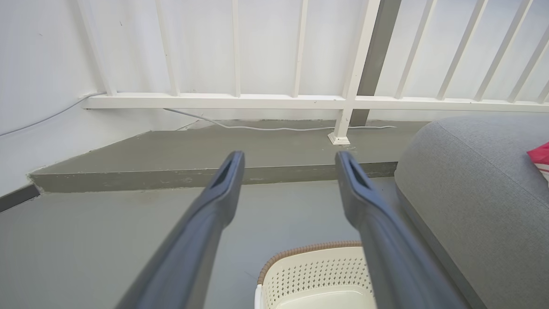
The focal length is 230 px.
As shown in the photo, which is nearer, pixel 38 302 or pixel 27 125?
pixel 38 302

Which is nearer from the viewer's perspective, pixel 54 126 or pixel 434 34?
pixel 54 126

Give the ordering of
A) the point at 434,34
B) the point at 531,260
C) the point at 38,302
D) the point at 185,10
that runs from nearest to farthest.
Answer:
the point at 531,260, the point at 38,302, the point at 185,10, the point at 434,34

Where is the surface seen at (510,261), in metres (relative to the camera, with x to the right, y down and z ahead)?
(0.401, 0.183, 0.360)

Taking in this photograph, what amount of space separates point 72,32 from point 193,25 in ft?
1.186

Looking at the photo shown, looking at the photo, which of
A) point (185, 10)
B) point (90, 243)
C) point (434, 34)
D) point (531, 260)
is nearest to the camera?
point (531, 260)

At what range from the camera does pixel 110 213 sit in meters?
0.658

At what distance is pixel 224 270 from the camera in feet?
1.812

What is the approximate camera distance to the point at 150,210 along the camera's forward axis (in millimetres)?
678

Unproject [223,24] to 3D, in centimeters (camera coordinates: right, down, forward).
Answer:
(-18.7, -47.6, 81.7)

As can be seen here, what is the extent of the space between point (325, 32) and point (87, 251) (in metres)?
1.026

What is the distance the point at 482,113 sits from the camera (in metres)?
0.888

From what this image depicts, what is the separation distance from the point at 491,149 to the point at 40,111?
1082mm

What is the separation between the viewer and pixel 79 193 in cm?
70.8

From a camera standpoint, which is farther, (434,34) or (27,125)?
(434,34)

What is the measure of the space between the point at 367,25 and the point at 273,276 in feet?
2.318

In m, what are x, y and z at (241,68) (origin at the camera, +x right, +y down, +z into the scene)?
(-0.131, -0.351, 0.918)

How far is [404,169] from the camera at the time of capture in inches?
24.54

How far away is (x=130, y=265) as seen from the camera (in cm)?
54.9

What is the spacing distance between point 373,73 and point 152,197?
949 millimetres

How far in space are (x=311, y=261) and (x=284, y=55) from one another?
2.486 ft

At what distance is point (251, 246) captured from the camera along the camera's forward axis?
0.605 metres

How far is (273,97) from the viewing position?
0.752 metres
